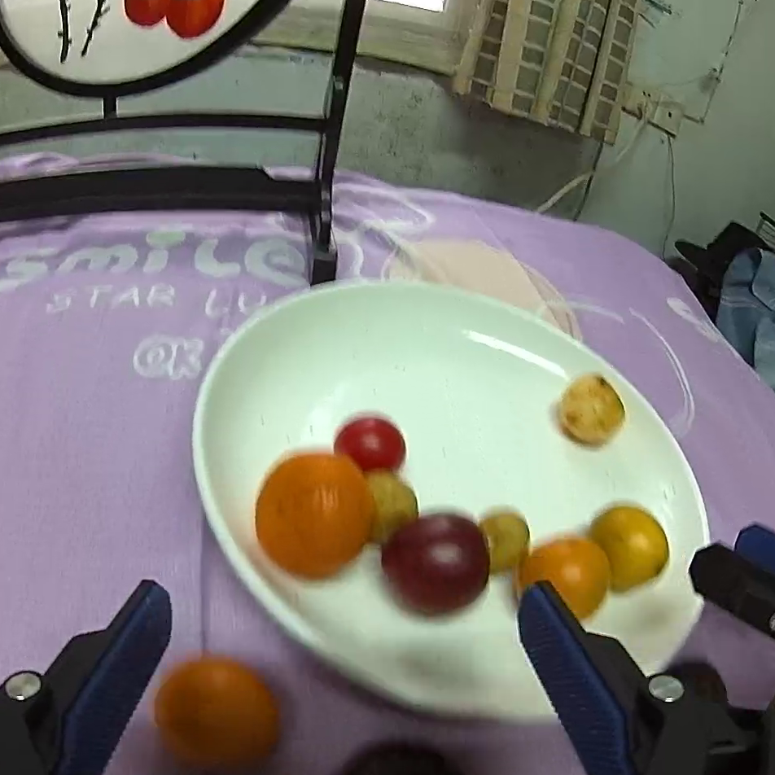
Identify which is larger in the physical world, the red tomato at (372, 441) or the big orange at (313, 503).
The big orange.
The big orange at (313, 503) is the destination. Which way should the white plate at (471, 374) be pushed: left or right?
Left.
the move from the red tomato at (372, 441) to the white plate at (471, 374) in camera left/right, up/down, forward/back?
Right 6.4cm, up 4.1cm, forward 8.2cm.
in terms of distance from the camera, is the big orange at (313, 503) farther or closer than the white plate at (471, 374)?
Closer.
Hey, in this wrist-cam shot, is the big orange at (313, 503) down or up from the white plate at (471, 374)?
Down.
